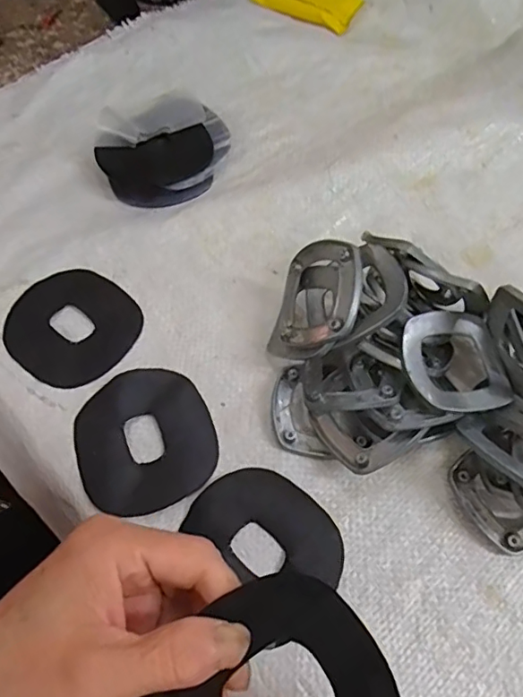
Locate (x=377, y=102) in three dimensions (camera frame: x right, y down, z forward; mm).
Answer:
(96, -204, 442)

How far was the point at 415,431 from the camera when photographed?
275 millimetres

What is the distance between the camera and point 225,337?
33.9cm

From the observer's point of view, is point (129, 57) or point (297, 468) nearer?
point (297, 468)

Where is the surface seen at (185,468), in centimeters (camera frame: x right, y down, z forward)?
(-4.2, 6.6, 29.5)

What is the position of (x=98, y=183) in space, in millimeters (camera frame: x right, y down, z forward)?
(-122, -124, 400)

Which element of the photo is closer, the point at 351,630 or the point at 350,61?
the point at 351,630

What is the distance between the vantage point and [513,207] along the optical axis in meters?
0.387

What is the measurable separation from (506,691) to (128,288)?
0.999ft

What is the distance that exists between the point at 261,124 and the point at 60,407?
27.6cm

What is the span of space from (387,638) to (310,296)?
18.6cm

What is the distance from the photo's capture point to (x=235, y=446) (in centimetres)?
30.2

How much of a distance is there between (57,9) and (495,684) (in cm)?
63.3

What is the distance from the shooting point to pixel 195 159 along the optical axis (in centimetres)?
39.5

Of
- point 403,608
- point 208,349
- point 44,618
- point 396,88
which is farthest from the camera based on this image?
point 396,88

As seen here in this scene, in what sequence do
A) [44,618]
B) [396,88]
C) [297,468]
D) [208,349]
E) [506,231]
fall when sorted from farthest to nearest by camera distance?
1. [396,88]
2. [506,231]
3. [208,349]
4. [297,468]
5. [44,618]

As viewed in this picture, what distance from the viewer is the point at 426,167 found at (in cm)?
39.5

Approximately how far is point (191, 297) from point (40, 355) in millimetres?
100

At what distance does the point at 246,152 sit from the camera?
41.7cm

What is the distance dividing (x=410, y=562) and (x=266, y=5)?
508 mm

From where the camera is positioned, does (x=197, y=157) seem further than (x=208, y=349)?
Yes

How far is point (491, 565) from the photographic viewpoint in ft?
0.893

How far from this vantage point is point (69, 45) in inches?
19.04
